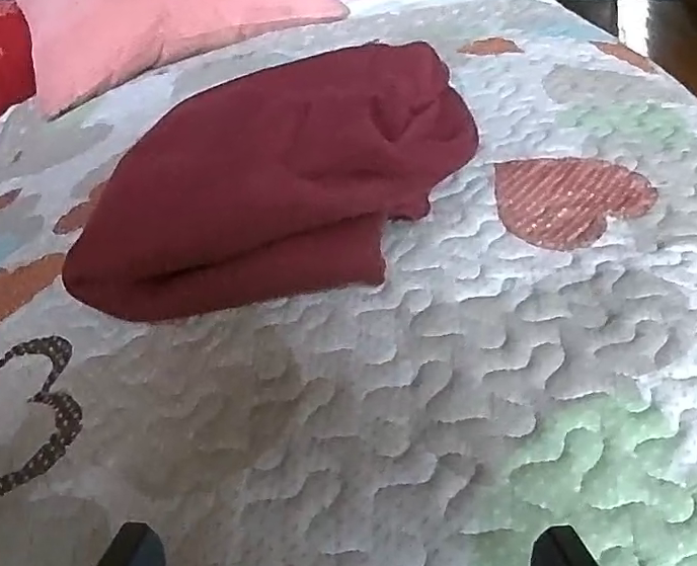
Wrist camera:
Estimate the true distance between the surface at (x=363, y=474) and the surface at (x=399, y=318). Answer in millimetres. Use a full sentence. The estimated distance from the surface at (x=399, y=318) to the surface at (x=363, y=474) is 82 millimeters.
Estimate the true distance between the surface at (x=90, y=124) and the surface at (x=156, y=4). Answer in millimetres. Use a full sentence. The estimated distance from the surface at (x=156, y=4) to the surface at (x=90, y=124) is 197 millimeters.
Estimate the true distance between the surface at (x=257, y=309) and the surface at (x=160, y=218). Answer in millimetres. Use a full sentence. The estimated distance from the surface at (x=160, y=218) to the surface at (x=257, y=309) is 63 millimeters.
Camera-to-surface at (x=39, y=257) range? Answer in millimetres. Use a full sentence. The surface at (x=39, y=257) has a depth from the camera of 388 millimeters.
